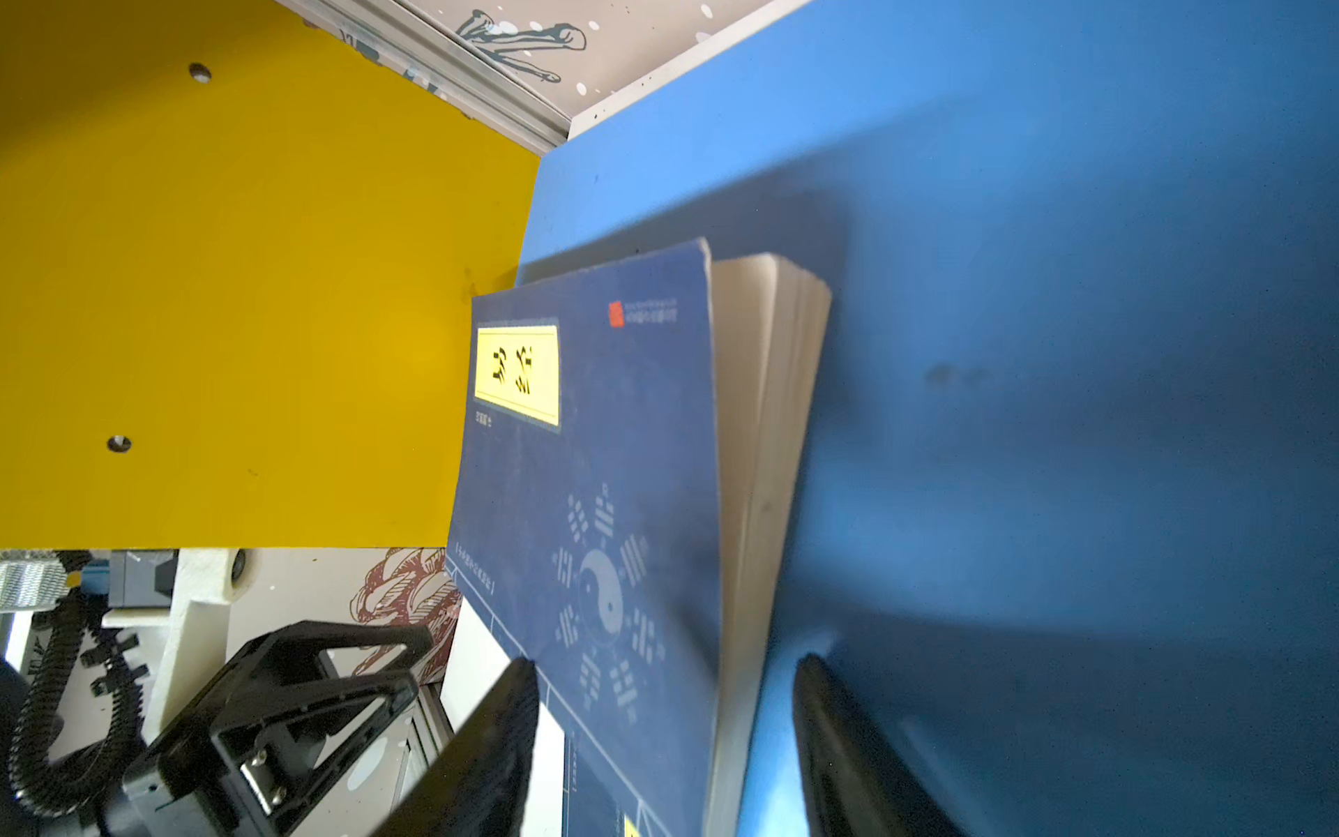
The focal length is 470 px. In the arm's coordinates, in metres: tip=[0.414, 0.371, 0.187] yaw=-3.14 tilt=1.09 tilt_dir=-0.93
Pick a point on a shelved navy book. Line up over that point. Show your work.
Shelved navy book: pixel (616, 545)
Where the gripper would land: (683, 676)
Offset right in the picture ≈ -0.022 m
Offset up in the picture ≈ 0.026 m
Picture right, in the arm's axes = (cos(yaw), sin(yaw)) = (cos(-3.14), sin(-3.14)) = (-1.000, -0.002)
Picture up, in the arm's axes = (-sin(yaw), cos(yaw)) = (0.002, -1.000)
Move = offset right × picture right + offset up × picture up = -0.022 × (-1.000, -0.002) + 0.026 × (0.002, -1.000) = (0.022, -0.026) m
Goal = tip + move = (0.414, 0.371) + (0.022, -0.026) = (0.436, 0.345) m
Length of the move = √(0.022² + (-0.026)²) = 0.034 m
Lined up to begin with (within 0.02 m)? 0.034 ≥ 0.02, so no
